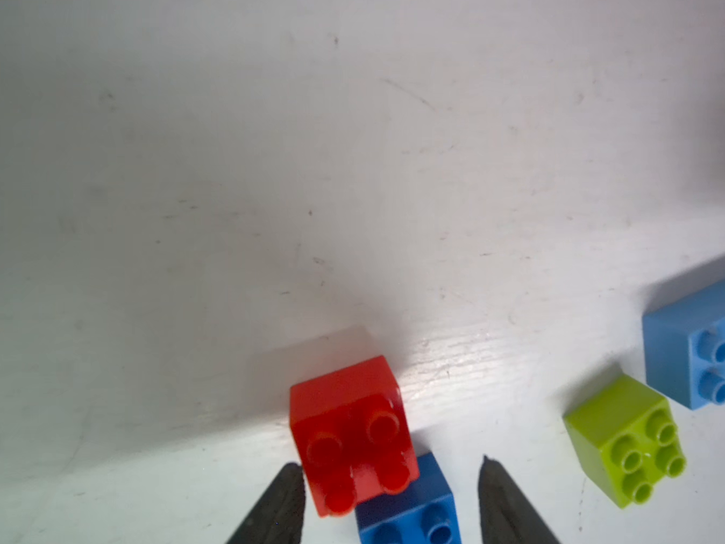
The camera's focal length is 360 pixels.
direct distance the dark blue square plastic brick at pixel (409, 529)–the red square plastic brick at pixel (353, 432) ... 3.9 centimetres
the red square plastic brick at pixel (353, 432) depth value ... 10.0 centimetres
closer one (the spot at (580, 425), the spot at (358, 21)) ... the spot at (358, 21)
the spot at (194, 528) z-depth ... 11.9 centimetres
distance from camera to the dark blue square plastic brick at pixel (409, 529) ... 11.0 centimetres
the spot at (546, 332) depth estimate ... 12.5 centimetres
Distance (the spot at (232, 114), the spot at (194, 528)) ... 11.7 centimetres
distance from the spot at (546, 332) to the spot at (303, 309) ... 8.6 centimetres
